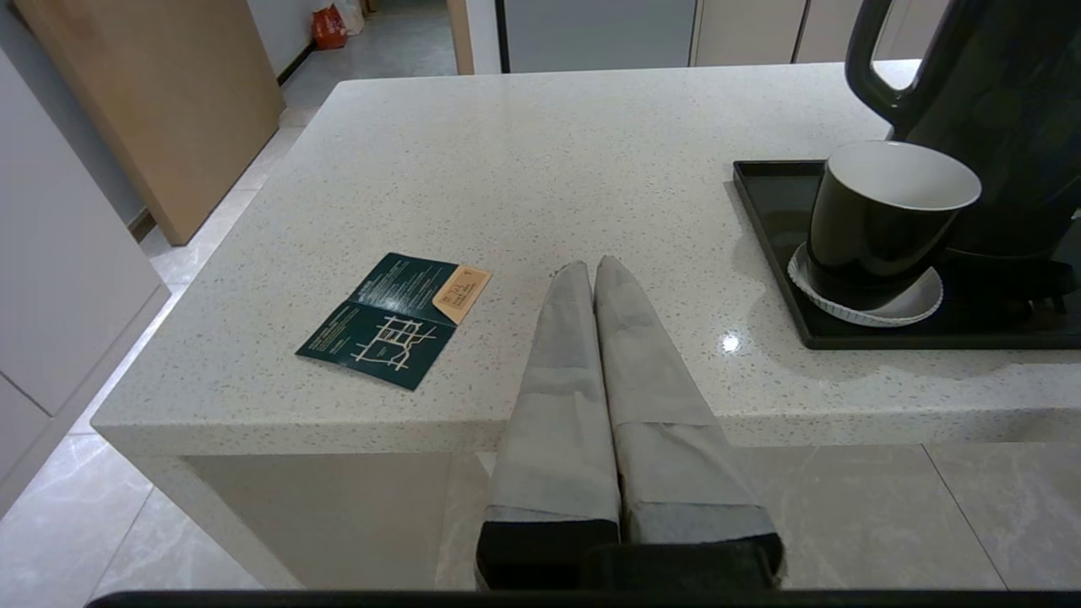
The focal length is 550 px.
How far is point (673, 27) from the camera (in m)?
1.724
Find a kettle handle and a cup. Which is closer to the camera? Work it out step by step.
Kettle handle: pixel (876, 94), depth ≈ 42.7 cm
Cup: pixel (895, 187), depth ≈ 36.4 cm
Compare the depths: 36.4 < 42.7
Closer to the camera: cup
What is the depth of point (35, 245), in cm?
131.1
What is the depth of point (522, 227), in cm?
50.3
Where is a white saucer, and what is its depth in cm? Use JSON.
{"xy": [917, 301], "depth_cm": 39.1}
